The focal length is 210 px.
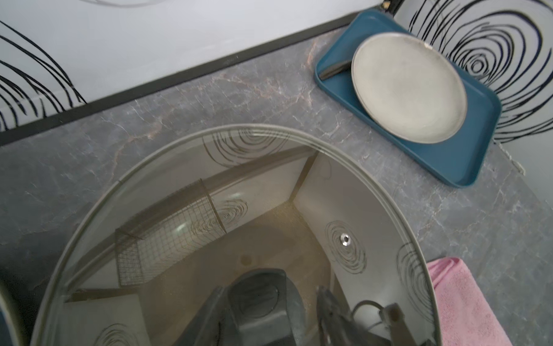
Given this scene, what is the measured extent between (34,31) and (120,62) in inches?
3.17

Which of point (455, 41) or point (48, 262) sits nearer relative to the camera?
point (48, 262)

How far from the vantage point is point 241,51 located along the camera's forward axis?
1.191ft

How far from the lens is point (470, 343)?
0.261 meters

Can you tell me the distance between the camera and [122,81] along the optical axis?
0.309 m

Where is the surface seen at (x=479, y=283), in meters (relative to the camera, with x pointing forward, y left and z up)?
(0.297, -0.289, -0.147)

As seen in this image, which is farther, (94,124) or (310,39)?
(310,39)

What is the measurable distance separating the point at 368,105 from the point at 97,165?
1.292 ft

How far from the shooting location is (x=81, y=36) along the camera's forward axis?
0.244 m

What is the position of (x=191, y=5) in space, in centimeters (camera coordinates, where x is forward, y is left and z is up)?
(27.7, 11.5, 21.0)

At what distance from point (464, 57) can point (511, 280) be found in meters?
0.376

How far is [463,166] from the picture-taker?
34.6cm

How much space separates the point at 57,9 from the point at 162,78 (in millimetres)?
125

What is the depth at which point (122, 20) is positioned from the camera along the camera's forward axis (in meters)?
0.252

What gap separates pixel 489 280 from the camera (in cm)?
30.1

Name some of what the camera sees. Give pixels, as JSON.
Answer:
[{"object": "handle", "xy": [259, 302]}]

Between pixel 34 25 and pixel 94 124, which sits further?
pixel 94 124

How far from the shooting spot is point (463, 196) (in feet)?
1.094
